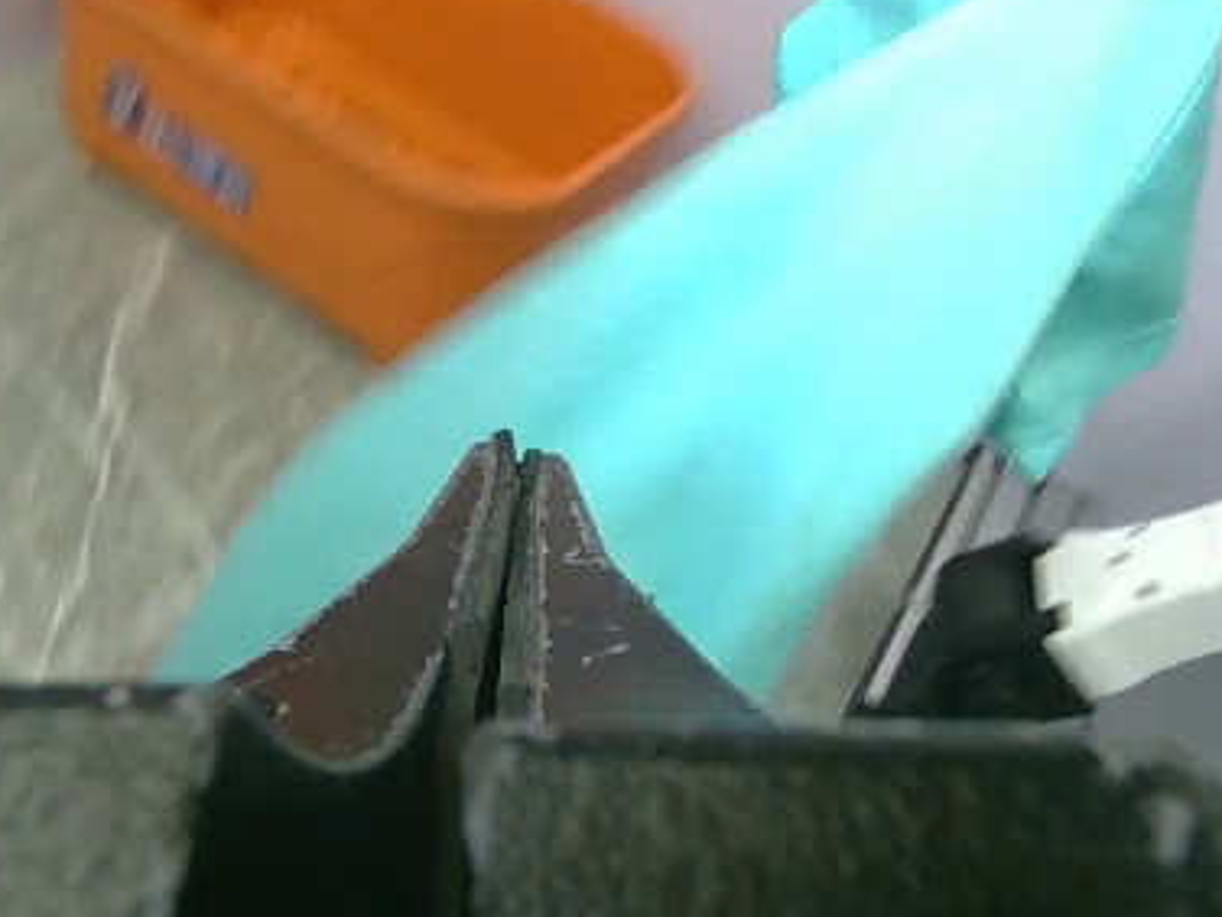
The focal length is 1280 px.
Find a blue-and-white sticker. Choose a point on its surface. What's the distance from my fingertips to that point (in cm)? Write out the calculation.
Where the fingertips would meet: at (523, 478), depth: about 14.9 cm
Blue-and-white sticker: at (134, 115), depth: about 77.1 cm
Ahead = object depth - fingertip depth = 77.1 - 14.9 = 62.2 cm
Right of the fingertips: about -26.1 cm
Down from the fingertips: about -14.6 cm
Distance = sqrt(ahead^2 + right^2 + down^2) = sqrt(62.2^2 + (-26.1)^2 + (-14.6)^2) = 69.0 cm
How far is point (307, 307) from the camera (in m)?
0.81
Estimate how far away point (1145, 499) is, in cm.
88.5
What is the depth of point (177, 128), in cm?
75.6
